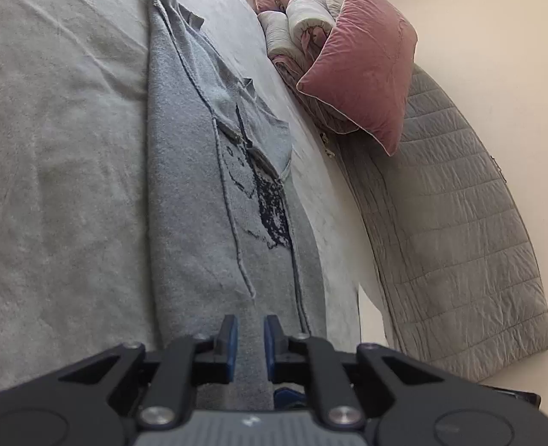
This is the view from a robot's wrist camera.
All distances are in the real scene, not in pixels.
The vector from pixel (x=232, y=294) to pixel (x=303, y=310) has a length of 13.9 cm.
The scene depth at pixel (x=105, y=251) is 13.5 cm.
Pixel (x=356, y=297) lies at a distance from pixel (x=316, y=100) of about 78.3 cm.
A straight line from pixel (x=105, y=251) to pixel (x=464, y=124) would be 149.7 cm long.
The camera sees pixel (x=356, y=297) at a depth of 65.4 cm.
